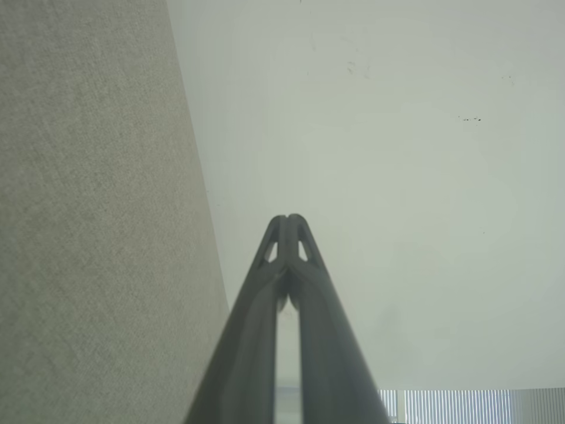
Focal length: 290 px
- Find the distance between point (455, 214) and the camera. (in centimetres)
- 66.9 cm.
- Find the distance between point (496, 143) and the camera. (in centimetres)
- 56.6 cm.
- Find the distance between point (149, 335) and the camera. (in centimetres)
- 26.9 cm.
